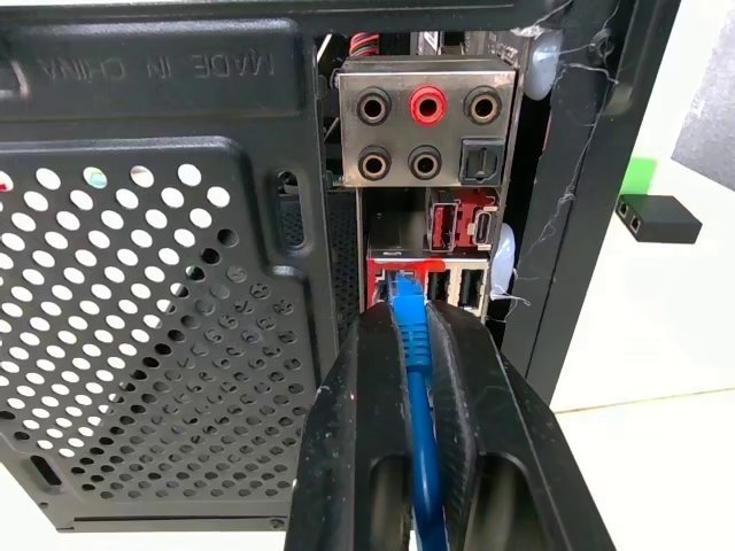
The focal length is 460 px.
The surface at (315, 324) or the surface at (218, 28): which one is farther away from the camera? Reply in plain English.
The farther one is the surface at (315, 324).
Work out how far the port at (393, 284) is from the camera's viewpoint. Reply in plain English.
Depth: 4.7 inches.
I'm trying to figure out if the surface at (533, 293) or the surface at (628, 435) is closer to the camera. Which? Reply in plain English.
It looks like the surface at (533, 293) is nearer.
I want the depth gap: how far behind the surface at (71, 409) is the surface at (682, 382)? Reply in plain English.
Just about 4.2 inches.
What distance separates the surface at (580, 214) from the camera? Reply in plain English.
I'd estimate 4.4 inches.
I need the actual distance from the surface at (628, 435) to the port at (393, 284), not the on-screen one. Reply in plain English.
Roughly 7.2 inches in a straight line.
I'd like to know the distance between the surface at (533, 293) and the surface at (315, 324). Reply in plain English.
My estimate is 2.4 inches.
